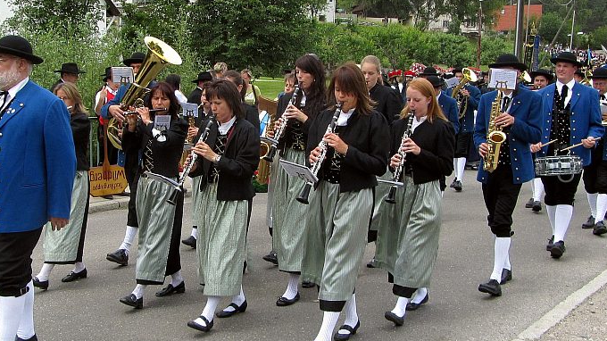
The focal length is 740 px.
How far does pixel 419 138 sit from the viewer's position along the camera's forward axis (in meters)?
6.04

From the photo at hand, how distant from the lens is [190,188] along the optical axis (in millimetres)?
12600

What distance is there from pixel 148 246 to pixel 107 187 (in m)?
5.03

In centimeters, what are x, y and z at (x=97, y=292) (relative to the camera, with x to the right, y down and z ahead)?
(-190, 113, 678)

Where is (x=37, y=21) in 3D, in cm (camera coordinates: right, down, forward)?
(-1118, -626, 3088)

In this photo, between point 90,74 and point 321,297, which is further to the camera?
point 90,74

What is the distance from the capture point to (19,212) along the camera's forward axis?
15.7ft

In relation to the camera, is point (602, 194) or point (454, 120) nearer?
point (602, 194)

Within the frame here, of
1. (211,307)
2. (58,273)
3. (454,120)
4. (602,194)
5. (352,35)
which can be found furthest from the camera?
(352,35)

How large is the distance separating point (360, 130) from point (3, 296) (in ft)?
8.83

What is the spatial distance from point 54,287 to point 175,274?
4.02ft

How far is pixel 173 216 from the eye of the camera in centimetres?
637

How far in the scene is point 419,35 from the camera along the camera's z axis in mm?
52513

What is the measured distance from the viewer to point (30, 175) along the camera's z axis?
4845mm

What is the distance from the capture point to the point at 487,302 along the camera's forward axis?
21.7 feet

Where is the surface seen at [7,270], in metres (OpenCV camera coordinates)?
(-1.94, 0.66, 4.79)

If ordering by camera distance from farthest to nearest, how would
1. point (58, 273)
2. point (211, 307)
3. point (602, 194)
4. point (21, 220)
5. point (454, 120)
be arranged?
point (454, 120)
point (602, 194)
point (58, 273)
point (211, 307)
point (21, 220)

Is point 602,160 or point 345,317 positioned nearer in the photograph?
point 345,317

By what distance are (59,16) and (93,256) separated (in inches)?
992

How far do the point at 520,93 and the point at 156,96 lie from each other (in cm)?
342

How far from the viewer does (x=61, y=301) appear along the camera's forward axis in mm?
6486

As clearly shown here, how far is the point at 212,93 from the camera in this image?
572 centimetres

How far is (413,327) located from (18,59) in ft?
11.8
